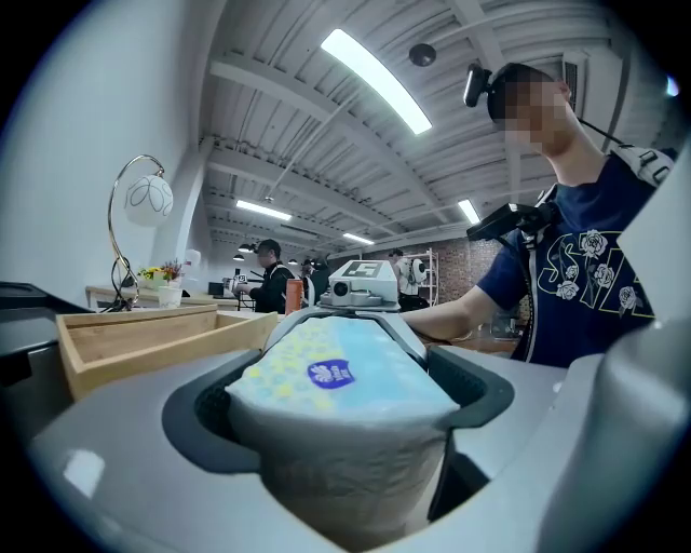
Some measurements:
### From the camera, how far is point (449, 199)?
304 centimetres

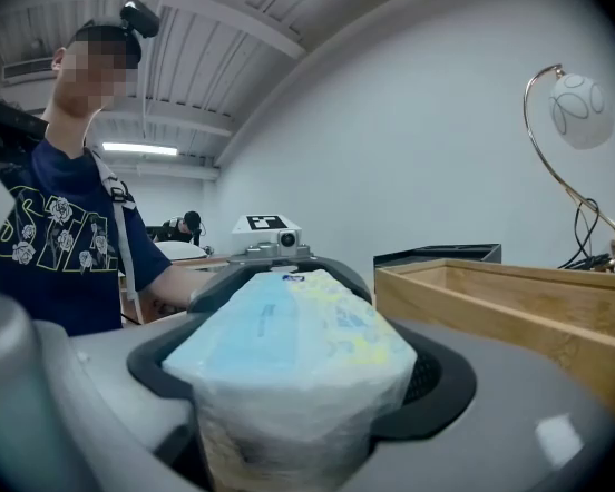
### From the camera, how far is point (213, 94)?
157 centimetres

